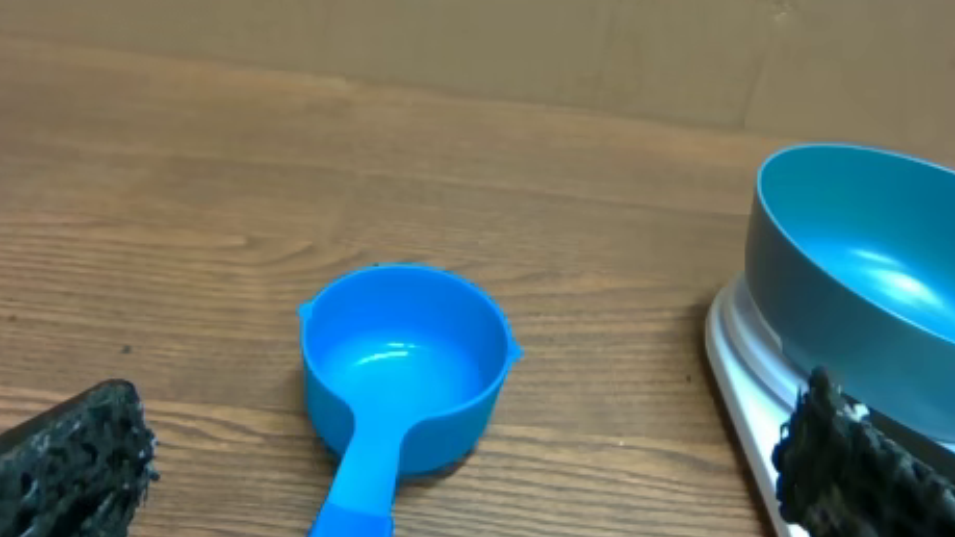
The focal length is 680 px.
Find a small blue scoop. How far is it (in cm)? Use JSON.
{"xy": [398, 388], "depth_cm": 30.2}
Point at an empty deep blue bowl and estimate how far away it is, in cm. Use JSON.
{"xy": [949, 288], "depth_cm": 36.1}
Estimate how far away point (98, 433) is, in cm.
8.4
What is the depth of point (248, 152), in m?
0.474
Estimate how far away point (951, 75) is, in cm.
63.3
